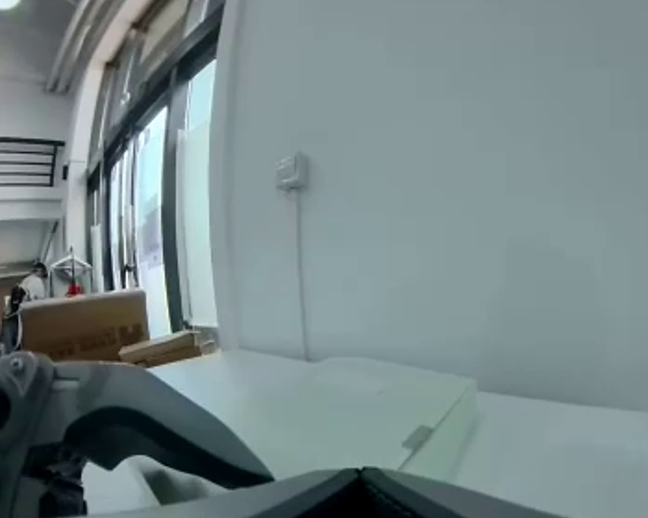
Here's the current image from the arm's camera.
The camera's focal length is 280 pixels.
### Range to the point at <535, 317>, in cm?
About 41.6 centimeters from the camera.

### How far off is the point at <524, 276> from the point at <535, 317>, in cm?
I'd say 7.9 centimeters.

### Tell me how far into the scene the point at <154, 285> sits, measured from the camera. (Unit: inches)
Around 77.3 inches.

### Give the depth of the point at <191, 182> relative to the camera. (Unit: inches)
I'd estimate 68.6 inches.

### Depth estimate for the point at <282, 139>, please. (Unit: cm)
The point at <282, 139> sits about 80.5 centimeters away.

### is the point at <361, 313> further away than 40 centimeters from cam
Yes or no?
Yes.

